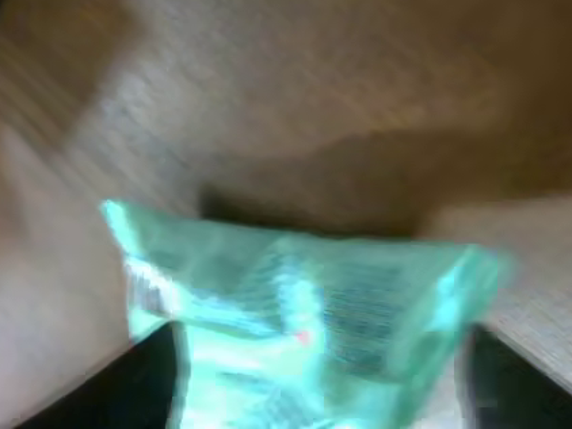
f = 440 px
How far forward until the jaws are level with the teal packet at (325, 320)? about 0.013 m
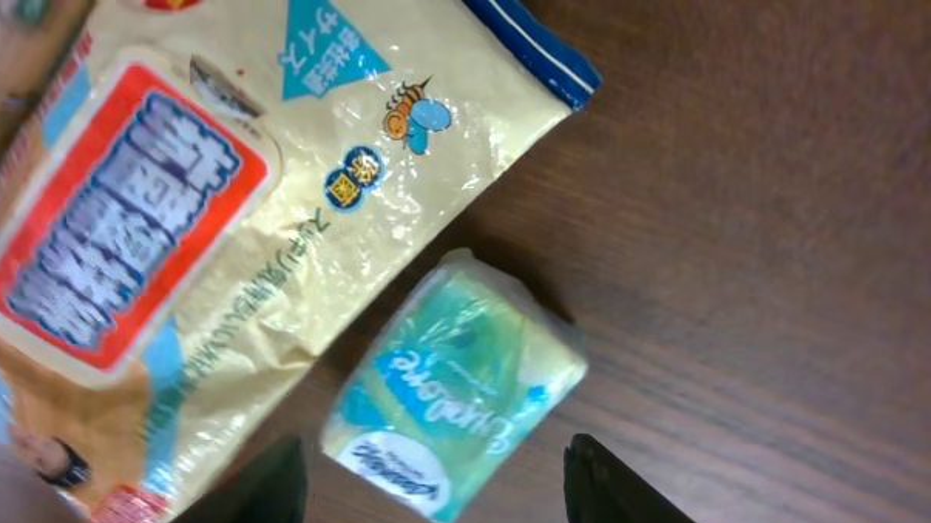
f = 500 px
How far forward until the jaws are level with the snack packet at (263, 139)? about 0.071 m
